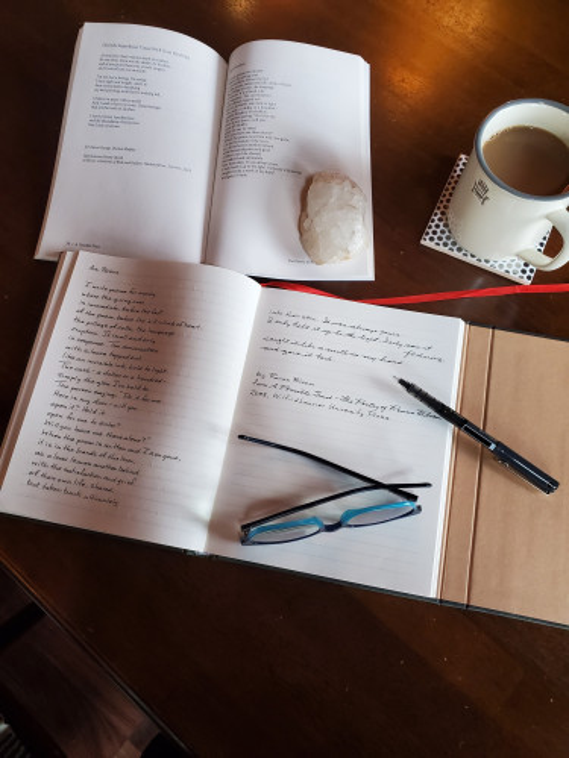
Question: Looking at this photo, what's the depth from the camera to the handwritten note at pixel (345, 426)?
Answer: The depth of the handwritten note at pixel (345, 426) is 50 cm.

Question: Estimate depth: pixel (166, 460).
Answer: Relative to the camera, pixel (166, 460) sits at a depth of 49 cm.

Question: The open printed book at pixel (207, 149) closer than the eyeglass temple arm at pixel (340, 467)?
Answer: No

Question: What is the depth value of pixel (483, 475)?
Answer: Pixel (483, 475) has a depth from the camera of 49 cm.

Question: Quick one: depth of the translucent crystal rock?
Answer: Measured from the camera, the translucent crystal rock is 52 cm away.

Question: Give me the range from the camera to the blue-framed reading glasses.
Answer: From the viewpoint of this photo, the blue-framed reading glasses is 47 cm away.

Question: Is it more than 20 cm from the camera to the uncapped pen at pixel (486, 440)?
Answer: Yes

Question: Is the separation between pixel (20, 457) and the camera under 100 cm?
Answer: Yes

